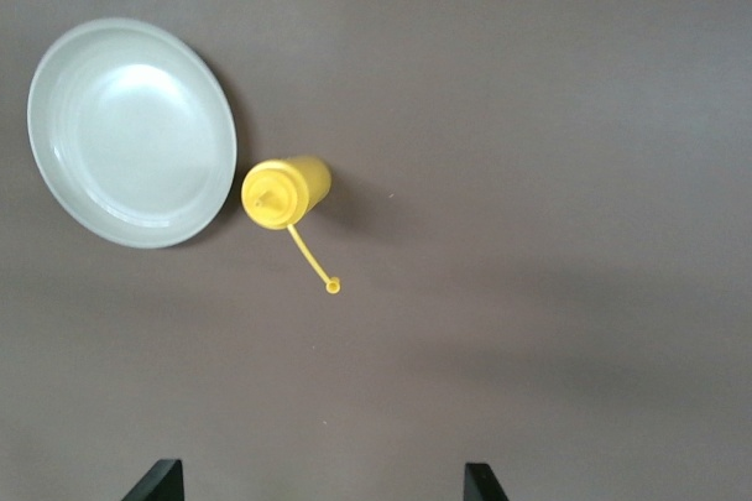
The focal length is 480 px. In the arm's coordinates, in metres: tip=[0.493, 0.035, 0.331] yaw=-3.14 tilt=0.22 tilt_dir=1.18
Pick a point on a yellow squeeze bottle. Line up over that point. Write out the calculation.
Yellow squeeze bottle: at (283, 188)
Where the gripper would land: (373, 251)
Gap right in the image ~ -0.053 m
Gap up in the image ~ 0.077 m
Image right, in the arm's axes = (cos(yaw), sin(yaw)) = (cos(-3.14), sin(-3.14)) = (-1.000, -0.002)
Image up, in the arm's axes = (-sin(yaw), cos(yaw)) = (0.002, -1.000)
Move = gap right * image right + gap up * image up = -0.053 * (-1.000, -0.002) + 0.077 * (0.002, -1.000) = (0.053, -0.077) m
Goal = tip + move = (0.493, 0.035) + (0.053, -0.077) = (0.546, -0.042) m
Length of the move = sqrt(0.053**2 + (-0.077)**2) = 0.093 m
Lined up already (within 0.02 m)? 0.093 >= 0.02, so no
